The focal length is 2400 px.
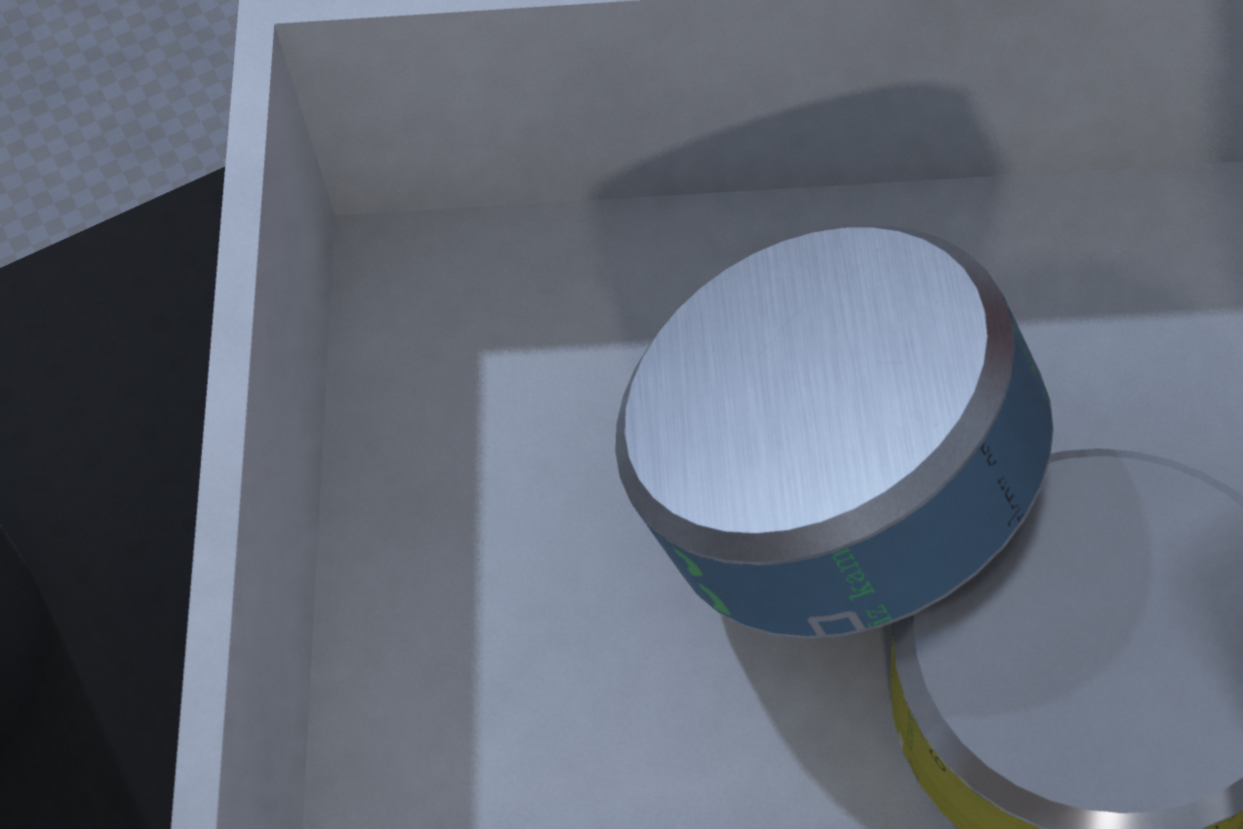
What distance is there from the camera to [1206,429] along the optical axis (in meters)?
0.530

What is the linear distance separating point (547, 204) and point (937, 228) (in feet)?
0.305

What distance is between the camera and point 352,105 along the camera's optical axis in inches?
21.30

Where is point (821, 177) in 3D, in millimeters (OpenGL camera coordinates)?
(47, 56, -568)

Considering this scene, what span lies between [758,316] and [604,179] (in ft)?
0.290

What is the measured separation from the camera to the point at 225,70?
55.64 inches

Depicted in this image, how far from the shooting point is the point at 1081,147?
55.9cm

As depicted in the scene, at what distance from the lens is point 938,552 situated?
0.460 meters

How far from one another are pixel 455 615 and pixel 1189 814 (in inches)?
6.39

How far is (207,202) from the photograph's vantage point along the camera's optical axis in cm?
58.7

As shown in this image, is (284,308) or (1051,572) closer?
(1051,572)

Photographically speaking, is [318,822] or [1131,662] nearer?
[1131,662]

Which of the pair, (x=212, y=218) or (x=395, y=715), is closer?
(x=395, y=715)

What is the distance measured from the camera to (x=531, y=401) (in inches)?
21.56

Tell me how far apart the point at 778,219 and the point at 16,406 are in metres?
0.184

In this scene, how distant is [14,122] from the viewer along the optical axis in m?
1.406

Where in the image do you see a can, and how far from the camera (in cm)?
(836, 431), 46.4 cm

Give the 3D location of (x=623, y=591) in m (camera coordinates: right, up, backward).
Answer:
(0.001, -0.039, -0.522)
